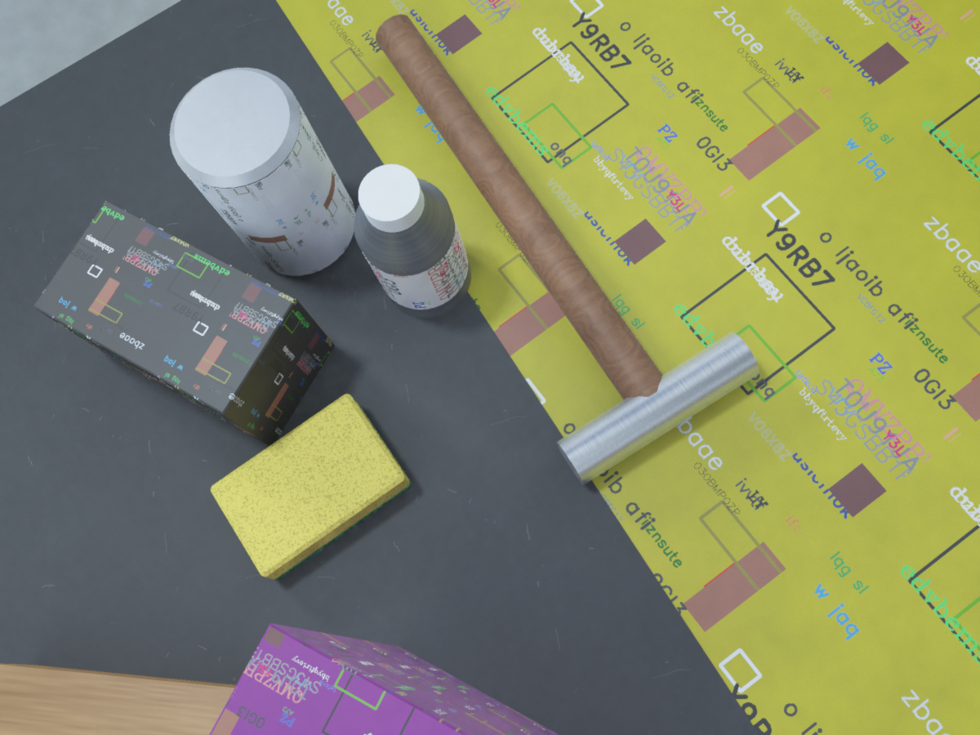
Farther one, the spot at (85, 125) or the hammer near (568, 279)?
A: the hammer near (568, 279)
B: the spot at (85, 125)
B
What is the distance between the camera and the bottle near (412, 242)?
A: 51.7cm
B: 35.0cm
A
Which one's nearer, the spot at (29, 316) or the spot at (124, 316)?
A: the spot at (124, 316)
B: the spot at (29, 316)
A
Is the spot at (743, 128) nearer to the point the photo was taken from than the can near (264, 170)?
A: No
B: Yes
A
